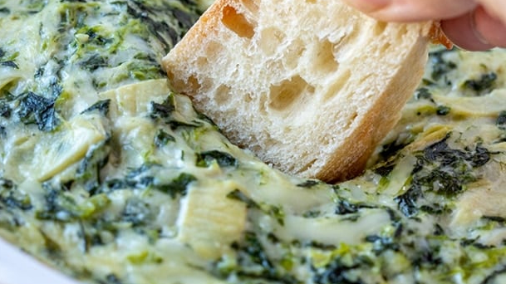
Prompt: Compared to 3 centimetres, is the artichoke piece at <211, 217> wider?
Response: Nope

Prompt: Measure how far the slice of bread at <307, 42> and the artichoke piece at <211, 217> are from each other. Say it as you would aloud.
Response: Five centimetres

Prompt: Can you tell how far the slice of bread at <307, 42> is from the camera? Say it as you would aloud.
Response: Twenty-nine centimetres

